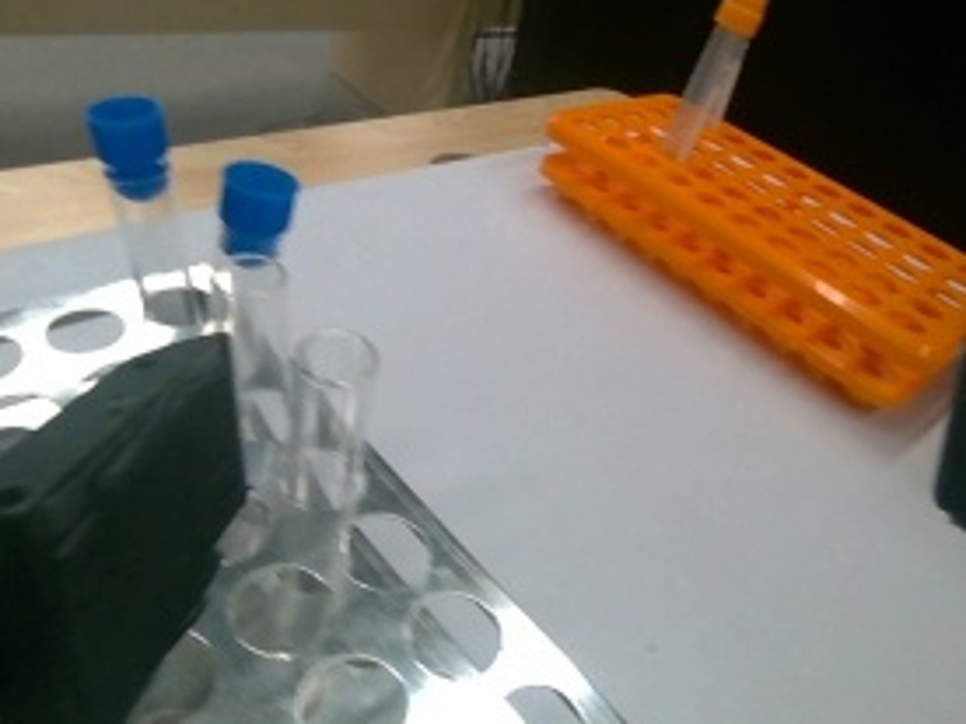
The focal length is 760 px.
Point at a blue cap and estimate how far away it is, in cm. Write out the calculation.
Pixel: (260, 187)
Edge pixels: (260, 162), (260, 253)
Apparent size = 253 - 162 = 91 px
Actual size: about 2.0 cm
Depth = focal length * actual size / apparent size = 760 * 2.0 / 91 = 16.7 cm
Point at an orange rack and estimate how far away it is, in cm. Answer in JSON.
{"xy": [827, 274], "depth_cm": 35.8}
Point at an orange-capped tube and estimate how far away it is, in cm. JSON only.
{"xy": [743, 5], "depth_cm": 39.0}
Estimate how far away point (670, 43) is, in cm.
133.4
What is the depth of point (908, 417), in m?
0.364
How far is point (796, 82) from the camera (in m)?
1.172
